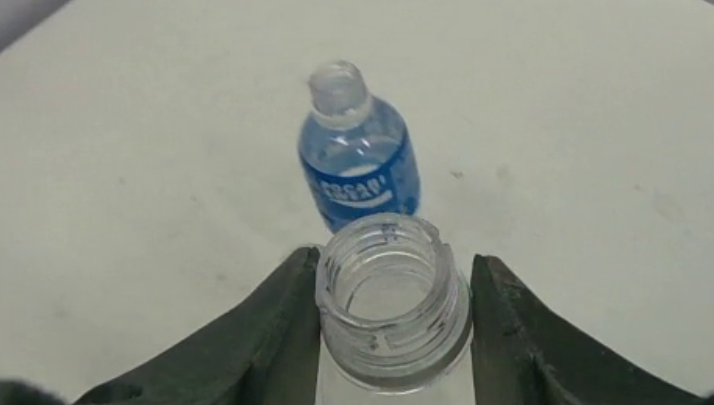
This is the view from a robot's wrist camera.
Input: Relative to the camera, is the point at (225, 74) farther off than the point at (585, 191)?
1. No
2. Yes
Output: 2
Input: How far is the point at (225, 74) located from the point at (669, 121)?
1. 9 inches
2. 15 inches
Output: 2
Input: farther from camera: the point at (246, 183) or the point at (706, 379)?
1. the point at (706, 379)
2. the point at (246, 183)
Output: 2
